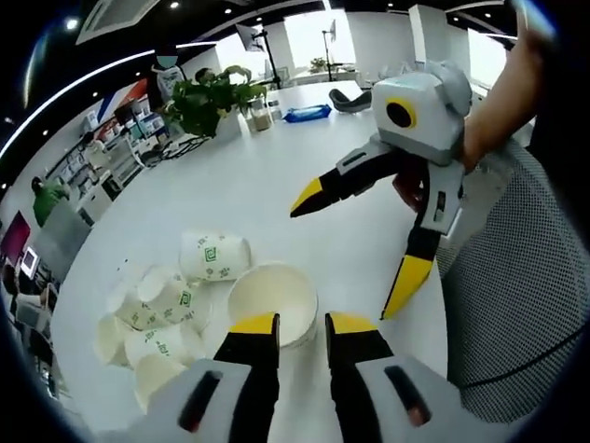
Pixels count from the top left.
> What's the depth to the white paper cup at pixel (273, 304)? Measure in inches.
6.0
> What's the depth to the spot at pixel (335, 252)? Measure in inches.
10.0
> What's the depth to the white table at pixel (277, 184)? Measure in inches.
15.4
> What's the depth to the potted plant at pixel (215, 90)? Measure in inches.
20.0
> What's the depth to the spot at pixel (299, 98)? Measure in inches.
39.8
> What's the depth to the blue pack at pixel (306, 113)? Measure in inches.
25.2
